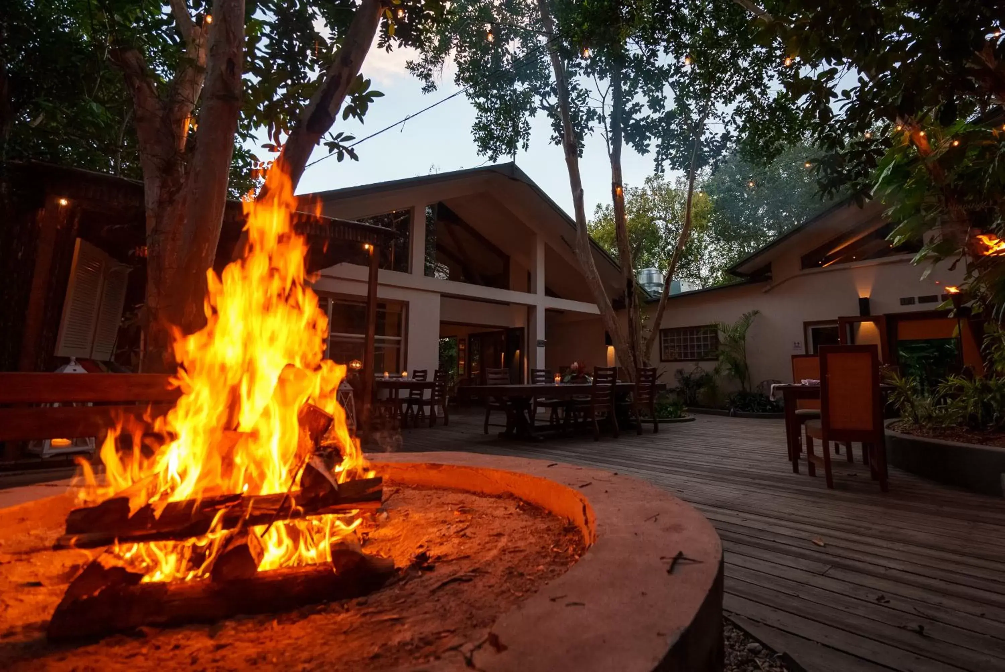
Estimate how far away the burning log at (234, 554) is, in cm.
133.9
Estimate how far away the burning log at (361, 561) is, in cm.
144.0
